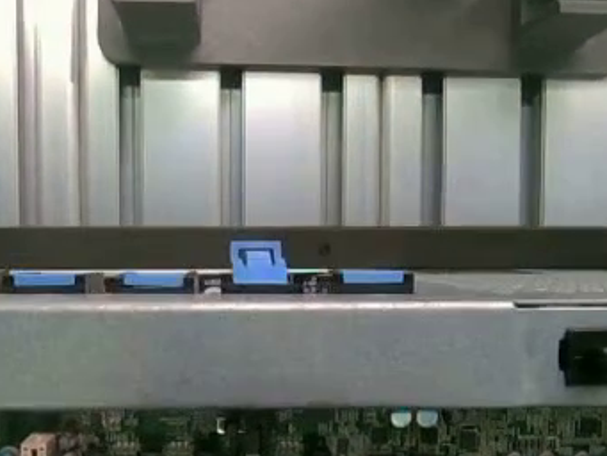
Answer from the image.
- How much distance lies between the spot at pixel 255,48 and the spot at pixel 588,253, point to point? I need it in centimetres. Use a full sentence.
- The spot at pixel 255,48 and the spot at pixel 588,253 are 14.8 centimetres apart.
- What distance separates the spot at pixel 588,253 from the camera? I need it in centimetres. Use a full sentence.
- The distance from the camera to the spot at pixel 588,253 is 27.5 centimetres.
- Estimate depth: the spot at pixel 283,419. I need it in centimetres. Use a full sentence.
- Along the camera's viewing axis, the spot at pixel 283,419 is 25.7 centimetres out.
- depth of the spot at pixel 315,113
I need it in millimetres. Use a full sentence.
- Seen from the camera, the spot at pixel 315,113 lies at a depth of 282 millimetres.
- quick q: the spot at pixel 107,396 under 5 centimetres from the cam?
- Nope.
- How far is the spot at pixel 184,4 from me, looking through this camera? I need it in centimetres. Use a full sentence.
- From where the picture was taken, the spot at pixel 184,4 is about 23.8 centimetres away.
